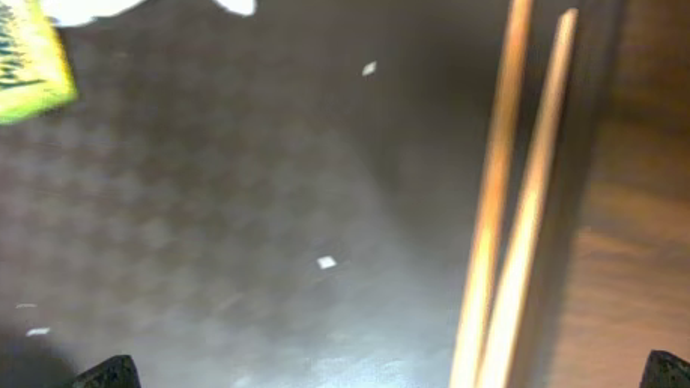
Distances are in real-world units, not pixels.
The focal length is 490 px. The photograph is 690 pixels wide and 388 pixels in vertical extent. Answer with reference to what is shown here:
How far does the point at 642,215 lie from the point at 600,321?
0.044 m

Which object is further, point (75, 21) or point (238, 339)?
point (75, 21)

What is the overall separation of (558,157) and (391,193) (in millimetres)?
66

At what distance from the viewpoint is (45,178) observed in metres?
0.236

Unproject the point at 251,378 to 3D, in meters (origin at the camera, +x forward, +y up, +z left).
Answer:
(0.205, -0.077, 0.038)

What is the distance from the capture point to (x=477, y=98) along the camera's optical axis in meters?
0.192

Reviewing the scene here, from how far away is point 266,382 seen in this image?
203 millimetres

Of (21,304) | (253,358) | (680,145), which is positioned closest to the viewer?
(680,145)

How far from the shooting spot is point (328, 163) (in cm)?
20.4

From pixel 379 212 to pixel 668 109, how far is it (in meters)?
0.119

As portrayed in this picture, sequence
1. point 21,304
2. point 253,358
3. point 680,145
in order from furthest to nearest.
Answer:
point 21,304 > point 253,358 > point 680,145

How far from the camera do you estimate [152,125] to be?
0.738 ft

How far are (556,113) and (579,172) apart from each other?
24 millimetres

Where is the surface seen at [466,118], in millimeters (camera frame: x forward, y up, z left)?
(192, 30, -49)

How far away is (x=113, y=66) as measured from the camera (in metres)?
0.232

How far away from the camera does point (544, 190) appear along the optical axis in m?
0.181

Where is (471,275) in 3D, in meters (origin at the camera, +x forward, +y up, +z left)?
(0.186, -0.032, -0.050)

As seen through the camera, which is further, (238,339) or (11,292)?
(11,292)

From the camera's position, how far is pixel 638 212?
176mm

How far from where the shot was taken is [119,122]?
22.9 centimetres

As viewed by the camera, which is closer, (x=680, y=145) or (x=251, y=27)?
(x=680, y=145)

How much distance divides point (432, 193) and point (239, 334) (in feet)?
0.327

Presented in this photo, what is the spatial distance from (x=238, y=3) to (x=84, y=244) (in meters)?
0.126
